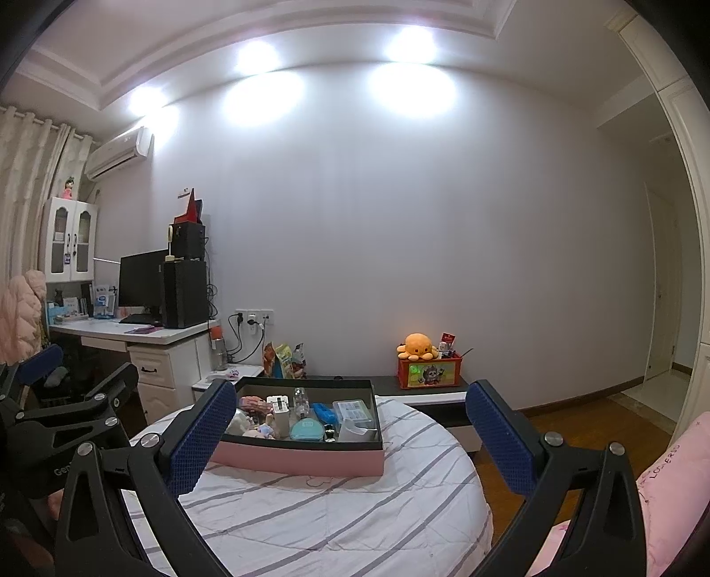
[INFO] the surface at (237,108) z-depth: 1464 millimetres
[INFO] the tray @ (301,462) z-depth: 319 millimetres
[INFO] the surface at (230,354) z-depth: 1586 millimetres
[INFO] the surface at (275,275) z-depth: 1548 millimetres
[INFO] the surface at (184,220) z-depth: 1283 millimetres
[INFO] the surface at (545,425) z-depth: 1371 millimetres
